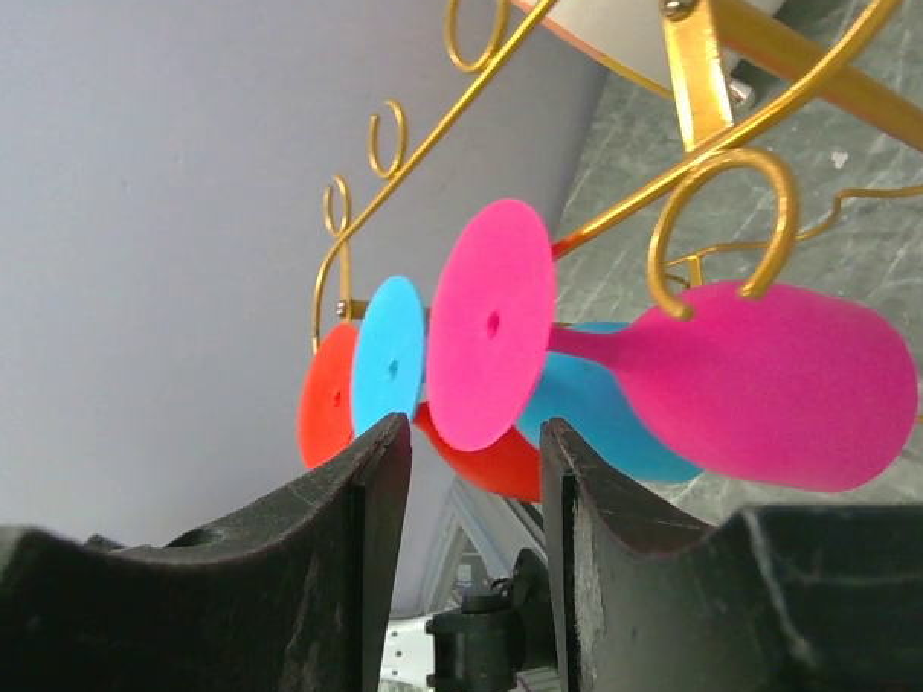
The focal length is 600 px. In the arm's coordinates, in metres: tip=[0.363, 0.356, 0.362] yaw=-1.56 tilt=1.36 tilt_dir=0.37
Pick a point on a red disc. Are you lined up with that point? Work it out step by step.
Red disc: pixel (325, 433)
Where the gripper would land if lowered vertically: (771, 450)
Gap right in the picture: about -0.171 m
Gap up in the picture: about 0.019 m
Picture right, in the arm's axes = (cos(yaw), sin(yaw)) = (cos(-1.56), sin(-1.56)) = (0.011, -1.000)
Picture up, in the arm's axes = (-sin(yaw), cos(yaw)) = (1.000, 0.011)
Move = gap right * picture right + gap up * picture up = -0.171 * (0.011, -1.000) + 0.019 * (1.000, 0.011) = (0.017, 0.171) m
Target = tip + move = (0.363, 0.356) + (0.017, 0.171) = (0.380, 0.527) m
Length of the move = sqrt(0.017^2 + 0.171^2) = 0.172 m
Lined up (within 0.02 m)? 0.172 >= 0.02, so no
